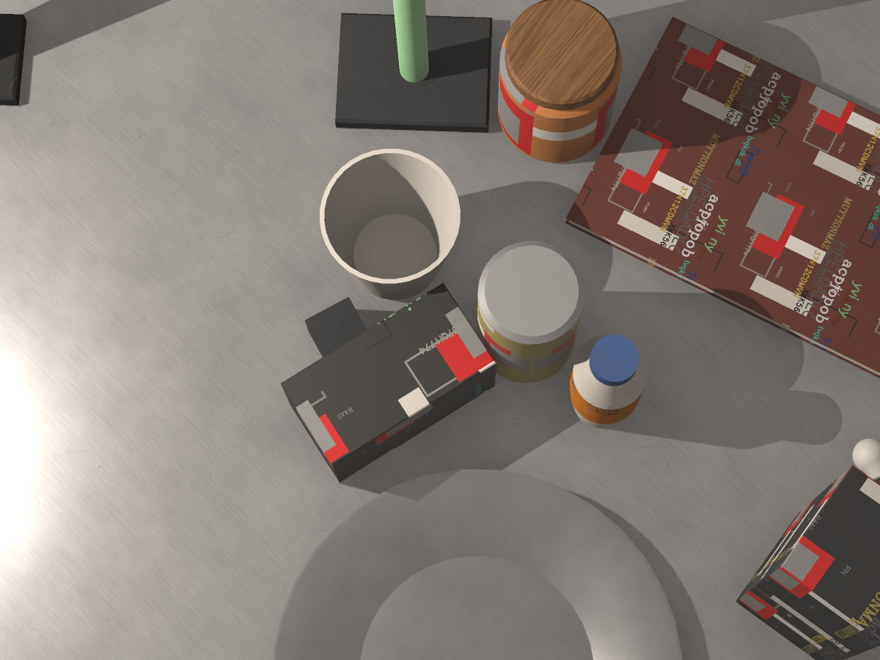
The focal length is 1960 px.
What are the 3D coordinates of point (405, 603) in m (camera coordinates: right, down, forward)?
(-0.022, 0.179, 1.280)

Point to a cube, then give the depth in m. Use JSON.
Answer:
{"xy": [335, 326], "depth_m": 1.294}

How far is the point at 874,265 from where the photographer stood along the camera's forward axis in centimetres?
132.0

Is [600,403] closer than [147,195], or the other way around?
[600,403]

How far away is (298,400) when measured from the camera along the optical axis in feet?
4.080

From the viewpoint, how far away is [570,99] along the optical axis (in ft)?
4.078

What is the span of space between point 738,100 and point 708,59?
36 millimetres

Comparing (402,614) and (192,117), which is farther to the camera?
(192,117)

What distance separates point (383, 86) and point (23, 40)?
0.842 feet

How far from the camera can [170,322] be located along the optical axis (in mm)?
1331

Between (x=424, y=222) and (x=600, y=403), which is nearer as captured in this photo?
(x=600, y=403)

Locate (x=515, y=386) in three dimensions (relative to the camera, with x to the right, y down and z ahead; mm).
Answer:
(51, 38, 1317)

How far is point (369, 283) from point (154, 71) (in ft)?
0.811

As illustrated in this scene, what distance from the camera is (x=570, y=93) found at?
48.97 inches

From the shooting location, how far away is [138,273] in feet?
4.393

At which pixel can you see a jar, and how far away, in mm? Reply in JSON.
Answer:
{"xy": [558, 80], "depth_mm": 1246}

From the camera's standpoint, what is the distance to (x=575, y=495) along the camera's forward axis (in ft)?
4.205

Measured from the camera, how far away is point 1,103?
1363 mm

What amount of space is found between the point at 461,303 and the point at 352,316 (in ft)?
0.267
